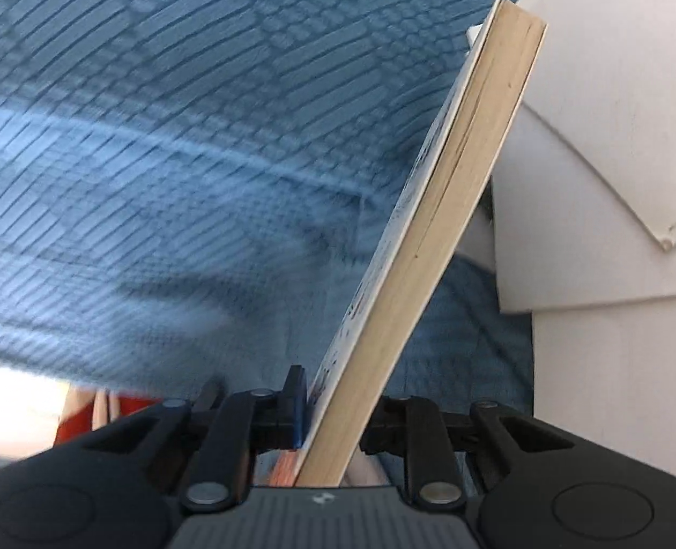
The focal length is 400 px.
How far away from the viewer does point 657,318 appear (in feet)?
0.37

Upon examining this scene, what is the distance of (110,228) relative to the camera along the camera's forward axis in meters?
0.28

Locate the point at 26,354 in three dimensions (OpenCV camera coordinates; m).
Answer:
(-0.355, 0.089, 0.341)

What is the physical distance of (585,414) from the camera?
0.13m

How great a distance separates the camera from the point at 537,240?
0.16 m

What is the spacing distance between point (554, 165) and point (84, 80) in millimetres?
252

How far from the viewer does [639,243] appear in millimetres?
123

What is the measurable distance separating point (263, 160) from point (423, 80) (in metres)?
0.12

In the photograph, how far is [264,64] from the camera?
20.4 centimetres

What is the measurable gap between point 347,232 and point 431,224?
0.24 m

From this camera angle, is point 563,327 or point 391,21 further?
point 391,21

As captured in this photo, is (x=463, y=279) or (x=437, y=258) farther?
(x=463, y=279)

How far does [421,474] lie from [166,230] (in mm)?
294

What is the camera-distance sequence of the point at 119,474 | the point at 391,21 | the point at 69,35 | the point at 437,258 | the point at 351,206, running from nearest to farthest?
the point at 119,474, the point at 437,258, the point at 69,35, the point at 391,21, the point at 351,206

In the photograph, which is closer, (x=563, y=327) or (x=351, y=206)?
(x=563, y=327)

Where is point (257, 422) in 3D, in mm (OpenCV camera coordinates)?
(-19, 35, 87)

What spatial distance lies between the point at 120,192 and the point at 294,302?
0.622 feet

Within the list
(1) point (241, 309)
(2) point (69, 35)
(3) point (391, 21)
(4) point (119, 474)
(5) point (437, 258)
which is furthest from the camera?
(1) point (241, 309)

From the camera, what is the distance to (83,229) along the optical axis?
276 millimetres

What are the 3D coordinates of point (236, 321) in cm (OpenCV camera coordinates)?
(-10.5, 4.8, 39.7)

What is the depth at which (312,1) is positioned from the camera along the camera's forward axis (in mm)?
188

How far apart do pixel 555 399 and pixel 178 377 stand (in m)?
0.41

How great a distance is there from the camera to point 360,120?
0.24 meters
